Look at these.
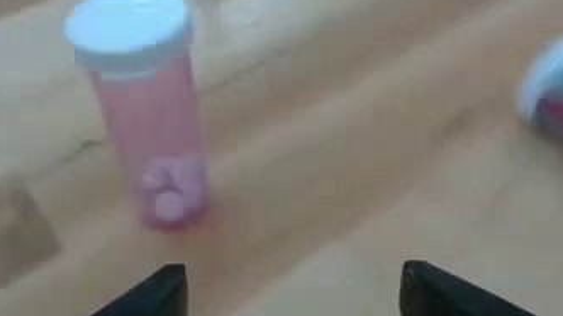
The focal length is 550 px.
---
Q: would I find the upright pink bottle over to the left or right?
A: left
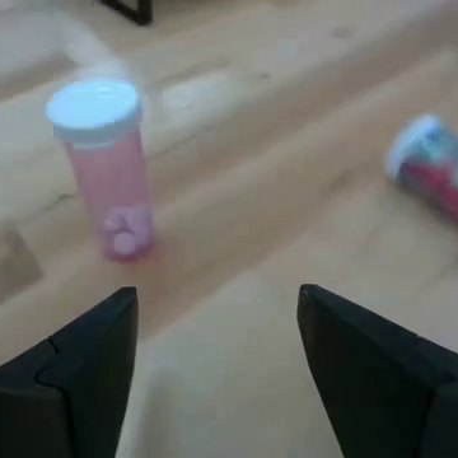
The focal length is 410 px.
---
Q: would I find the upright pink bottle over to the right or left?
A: left
